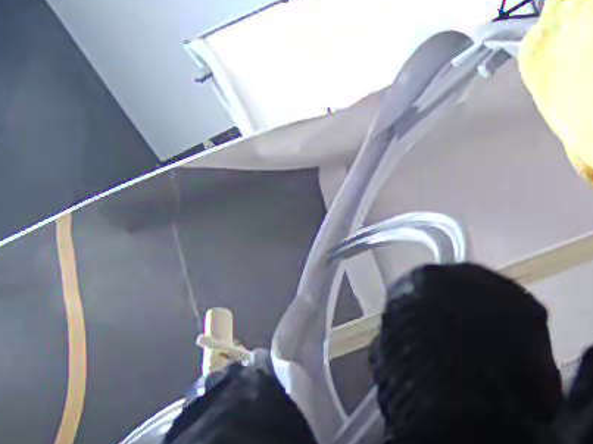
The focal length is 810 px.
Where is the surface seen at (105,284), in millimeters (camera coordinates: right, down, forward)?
(-204, 72, 939)

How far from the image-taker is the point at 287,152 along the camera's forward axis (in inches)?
36.07

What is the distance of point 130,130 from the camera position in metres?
4.935

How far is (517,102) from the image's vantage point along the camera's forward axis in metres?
0.887

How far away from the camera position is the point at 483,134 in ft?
2.827

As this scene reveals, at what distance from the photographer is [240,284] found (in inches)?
33.09

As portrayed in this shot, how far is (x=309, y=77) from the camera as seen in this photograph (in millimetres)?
3438

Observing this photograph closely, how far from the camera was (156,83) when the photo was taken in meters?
4.720

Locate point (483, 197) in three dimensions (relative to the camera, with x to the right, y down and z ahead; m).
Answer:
(0.187, -0.024, 0.786)

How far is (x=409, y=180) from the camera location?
0.844 metres

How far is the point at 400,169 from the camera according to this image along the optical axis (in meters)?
0.860

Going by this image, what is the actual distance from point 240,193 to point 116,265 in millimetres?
160

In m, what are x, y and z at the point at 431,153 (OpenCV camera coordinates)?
(0.148, -0.073, 0.866)
